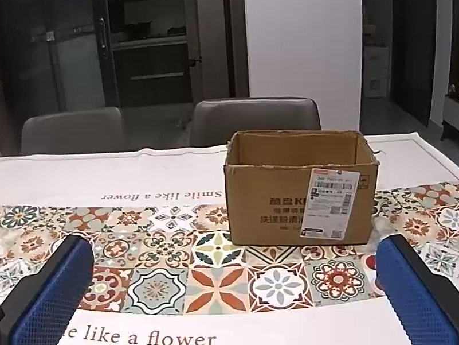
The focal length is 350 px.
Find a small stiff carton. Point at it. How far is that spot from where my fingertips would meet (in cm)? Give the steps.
Where the fingertips would meet: at (233, 230), depth ≈ 13.1 cm
Small stiff carton: at (294, 187), depth ≈ 51.6 cm
Ahead = object depth − fingertip depth = 51.6 − 13.1 = 38.5 cm
Right of the fingertips ≈ 8.9 cm
Down from the fingertips ≈ 3.8 cm
Distance = √(ahead² + right² + down²) = √(38.5² + 8.9² + 3.8²) = 39.7 cm
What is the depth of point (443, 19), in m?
2.430
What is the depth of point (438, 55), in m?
2.620
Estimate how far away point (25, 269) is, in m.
0.515
